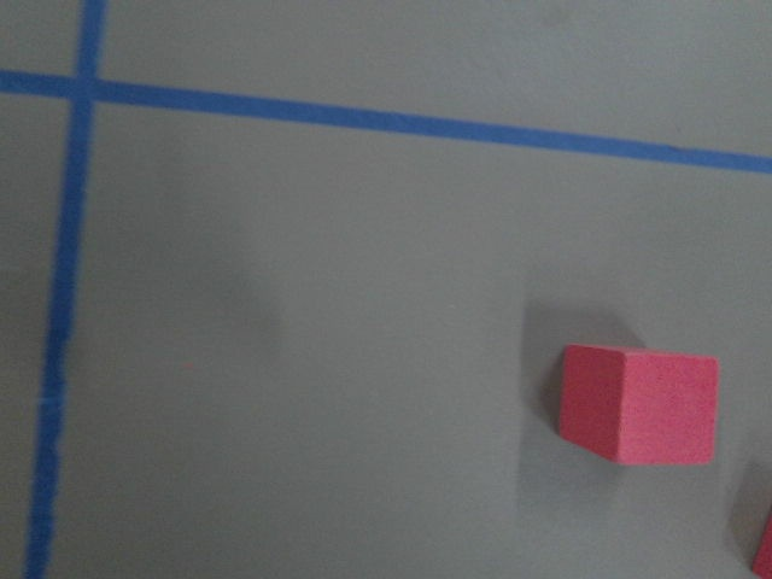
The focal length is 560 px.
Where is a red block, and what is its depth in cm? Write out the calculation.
Position in the image: (636, 404)
Edges: (635, 463), (642, 349)
Apparent size = √((642 - 635)² + (463 - 349)²) = 114 px
True size ≈ 5.1 cm
Distance = focal length · true size / apparent size = 560 · 5.1 / 114 = 25.1 cm
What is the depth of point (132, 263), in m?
0.249
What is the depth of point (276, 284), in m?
0.263
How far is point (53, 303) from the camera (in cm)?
24.2
